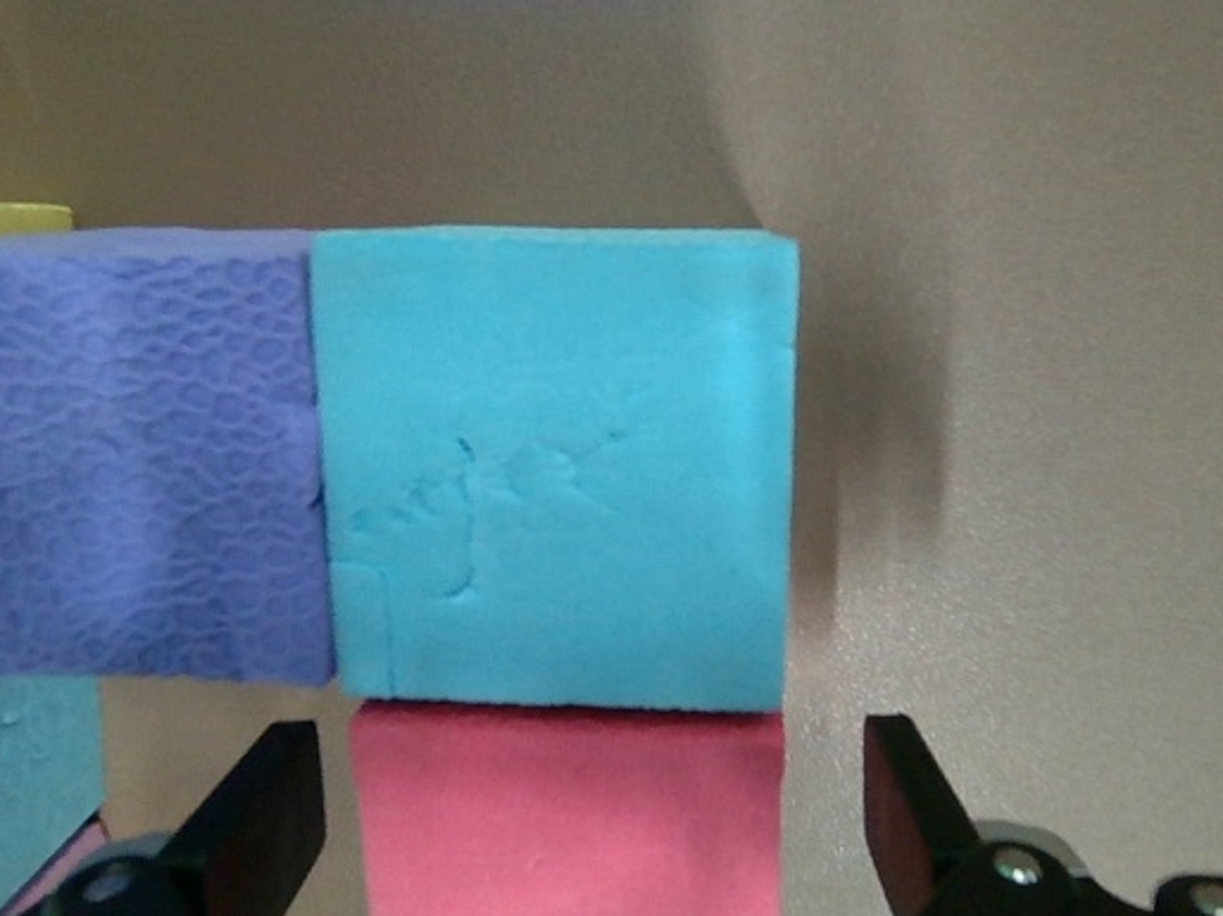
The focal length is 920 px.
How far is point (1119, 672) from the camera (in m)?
0.176
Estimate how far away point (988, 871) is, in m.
0.103
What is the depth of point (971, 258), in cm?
16.3
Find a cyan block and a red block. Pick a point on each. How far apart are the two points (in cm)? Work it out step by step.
Cyan block: pixel (553, 460), depth ≈ 11.5 cm
Red block: pixel (567, 833), depth ≈ 12.4 cm
Gap in the image plane ≈ 5.1 cm
Depth gap = 12.4 - 11.5 = 0.9 cm
Straight-line distance = √(gap in the image plane² + depth gap²) = √(5.1² + 0.9²) = 5.2 cm
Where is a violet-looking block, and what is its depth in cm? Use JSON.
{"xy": [117, 450], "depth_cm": 11.5}
